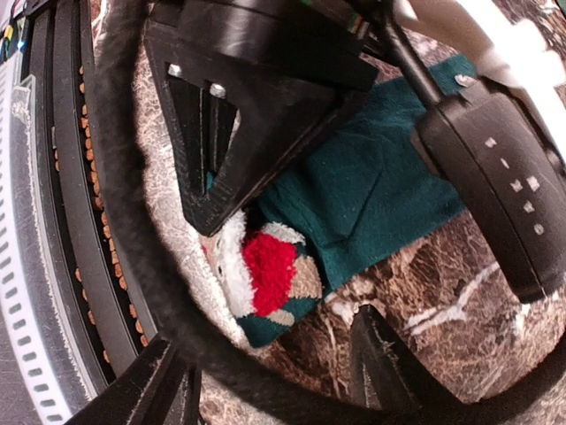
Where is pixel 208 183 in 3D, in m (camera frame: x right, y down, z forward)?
(-0.026, -0.012, 0.118)

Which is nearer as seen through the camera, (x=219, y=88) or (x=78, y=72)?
(x=219, y=88)

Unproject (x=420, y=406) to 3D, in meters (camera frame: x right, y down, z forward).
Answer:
(0.025, 0.032, 0.040)

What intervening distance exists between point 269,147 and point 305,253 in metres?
0.054

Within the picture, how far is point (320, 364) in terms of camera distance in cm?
12.5

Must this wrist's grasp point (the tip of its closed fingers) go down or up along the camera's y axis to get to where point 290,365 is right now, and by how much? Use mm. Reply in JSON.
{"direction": "down", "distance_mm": 39}

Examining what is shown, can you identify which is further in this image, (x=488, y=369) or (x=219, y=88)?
(x=488, y=369)

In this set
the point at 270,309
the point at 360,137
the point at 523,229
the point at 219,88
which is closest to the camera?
the point at 523,229

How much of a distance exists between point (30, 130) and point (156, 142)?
4.47 inches

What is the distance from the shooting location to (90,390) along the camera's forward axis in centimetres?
13.0

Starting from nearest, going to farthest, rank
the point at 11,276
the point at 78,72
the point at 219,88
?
1. the point at 219,88
2. the point at 11,276
3. the point at 78,72

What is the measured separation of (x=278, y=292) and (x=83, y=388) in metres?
0.135

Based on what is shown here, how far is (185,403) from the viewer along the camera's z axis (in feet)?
0.212

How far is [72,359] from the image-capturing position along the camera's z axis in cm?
13.4

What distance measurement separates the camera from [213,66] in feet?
0.236

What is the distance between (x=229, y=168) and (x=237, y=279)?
37mm

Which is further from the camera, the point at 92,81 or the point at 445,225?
the point at 92,81

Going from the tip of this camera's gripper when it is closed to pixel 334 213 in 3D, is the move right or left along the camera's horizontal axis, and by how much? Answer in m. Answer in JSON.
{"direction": "right", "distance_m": 0.023}

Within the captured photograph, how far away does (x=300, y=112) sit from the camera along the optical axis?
69 mm

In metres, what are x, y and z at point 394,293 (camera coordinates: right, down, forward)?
(0.055, 0.036, 0.127)

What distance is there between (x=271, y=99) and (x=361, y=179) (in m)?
0.065

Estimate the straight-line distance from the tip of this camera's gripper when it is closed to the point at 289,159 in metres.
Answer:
0.050

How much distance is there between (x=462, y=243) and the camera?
0.413 ft

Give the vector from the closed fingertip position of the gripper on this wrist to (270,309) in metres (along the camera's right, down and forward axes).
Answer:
(-0.002, 0.003, 0.019)

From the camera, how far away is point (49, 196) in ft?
0.511

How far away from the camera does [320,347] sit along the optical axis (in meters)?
0.126

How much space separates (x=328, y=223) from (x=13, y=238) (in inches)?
7.82
